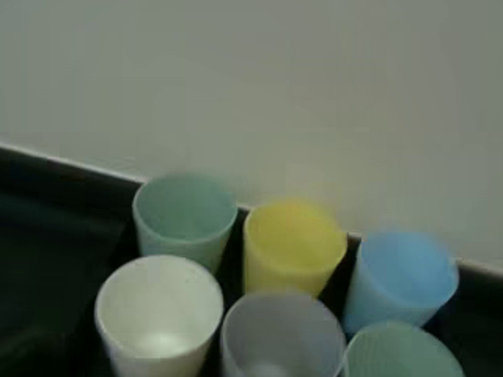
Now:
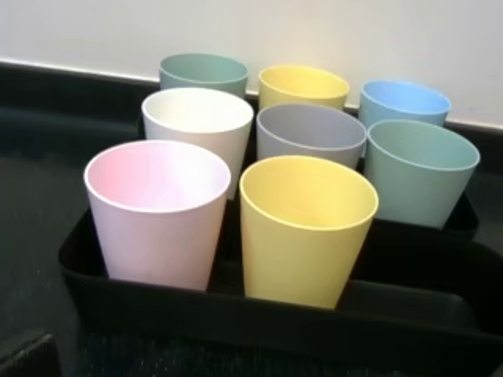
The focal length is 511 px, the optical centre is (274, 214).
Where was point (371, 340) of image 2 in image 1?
out of view
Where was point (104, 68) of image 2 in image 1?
[89, 162]
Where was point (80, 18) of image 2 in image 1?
[62, 114]
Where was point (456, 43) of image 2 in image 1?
[479, 196]
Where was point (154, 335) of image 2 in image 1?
out of view
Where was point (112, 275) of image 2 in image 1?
out of view
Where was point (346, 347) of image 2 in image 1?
out of view
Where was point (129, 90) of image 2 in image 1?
[114, 191]
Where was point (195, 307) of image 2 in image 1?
out of view
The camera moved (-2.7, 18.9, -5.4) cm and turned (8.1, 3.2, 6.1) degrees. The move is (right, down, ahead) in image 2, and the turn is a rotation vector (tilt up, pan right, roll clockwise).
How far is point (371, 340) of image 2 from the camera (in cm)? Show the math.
In image 1: out of view, so can't triangulate
Estimated depth ≈ 27.7 cm
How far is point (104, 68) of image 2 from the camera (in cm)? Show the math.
In image 1: (89, 162)
Lens distortion: small
Corrected for the turn = (89, 162) rotated by (-8.1, -3.2, -6.1) degrees = (56, 256)
Parallax in y = 256 - 68 = 188 px
Pixels from centre = 256 - 214 = 42 px
Depth = (focal length · move down - pixels from centre · move ahead) / parallax = (511 · 18.9 - 42 · (-5.4)) / 188 = (9657.9 - (-226.8)) / 188 = 9884.7 / 188 = 52.6 cm
